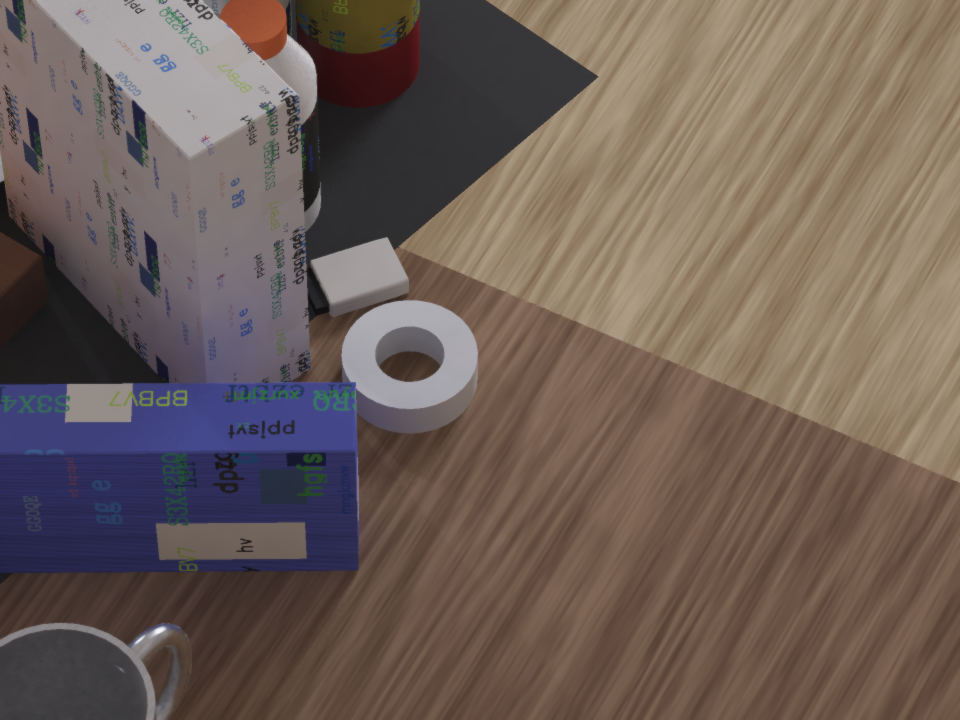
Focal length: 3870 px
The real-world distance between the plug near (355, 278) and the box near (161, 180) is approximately 0.18 meters.
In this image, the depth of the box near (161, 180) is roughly 1.66 meters.
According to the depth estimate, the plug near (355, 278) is 1.81 meters from the camera.
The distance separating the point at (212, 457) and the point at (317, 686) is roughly 0.12 meters.
